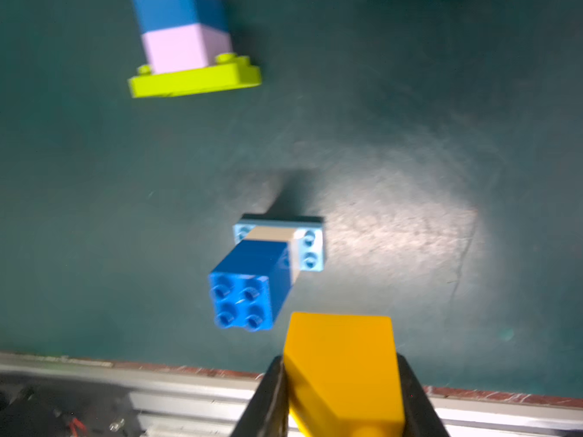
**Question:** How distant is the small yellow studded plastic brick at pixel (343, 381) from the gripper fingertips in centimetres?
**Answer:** Estimated at 1.7 cm.

